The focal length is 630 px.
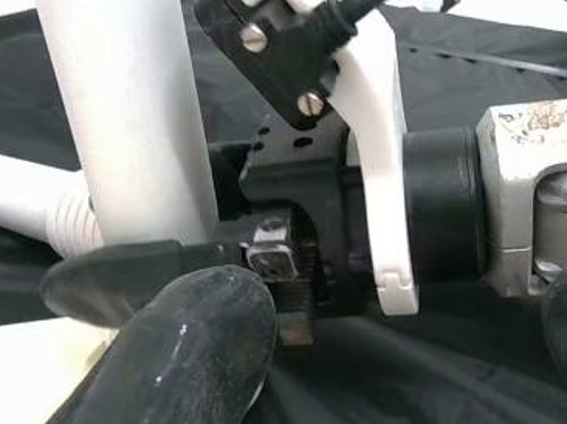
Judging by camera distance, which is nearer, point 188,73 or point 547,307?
point 547,307

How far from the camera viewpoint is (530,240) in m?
0.16

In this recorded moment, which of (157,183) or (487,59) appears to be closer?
(157,183)

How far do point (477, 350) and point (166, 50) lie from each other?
154 millimetres

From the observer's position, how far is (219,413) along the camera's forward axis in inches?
2.98

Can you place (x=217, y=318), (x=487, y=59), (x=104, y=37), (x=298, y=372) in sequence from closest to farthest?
(x=217, y=318)
(x=104, y=37)
(x=298, y=372)
(x=487, y=59)

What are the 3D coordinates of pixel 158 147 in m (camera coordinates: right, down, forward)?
(-0.031, -0.016, 0.165)

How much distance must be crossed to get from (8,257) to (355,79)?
0.682 feet

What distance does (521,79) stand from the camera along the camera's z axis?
40.0 centimetres

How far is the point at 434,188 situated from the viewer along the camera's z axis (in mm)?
161

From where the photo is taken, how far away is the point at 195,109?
17.3 centimetres

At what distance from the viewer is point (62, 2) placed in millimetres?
149

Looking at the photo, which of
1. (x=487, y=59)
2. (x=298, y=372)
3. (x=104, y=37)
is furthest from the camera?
(x=487, y=59)

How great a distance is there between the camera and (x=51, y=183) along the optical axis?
260 millimetres

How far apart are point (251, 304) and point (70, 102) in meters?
0.09

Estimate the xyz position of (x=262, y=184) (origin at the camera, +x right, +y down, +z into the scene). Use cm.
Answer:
(-0.5, -0.7, 16.9)

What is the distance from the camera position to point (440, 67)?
0.42 meters

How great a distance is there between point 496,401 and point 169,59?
0.503 feet

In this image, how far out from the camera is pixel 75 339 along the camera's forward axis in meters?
0.23

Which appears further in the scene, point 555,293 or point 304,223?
point 304,223

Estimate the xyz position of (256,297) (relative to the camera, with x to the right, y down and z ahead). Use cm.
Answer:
(-0.4, 1.3, 9.6)

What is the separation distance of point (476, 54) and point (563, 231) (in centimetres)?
30.4

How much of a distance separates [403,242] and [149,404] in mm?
106
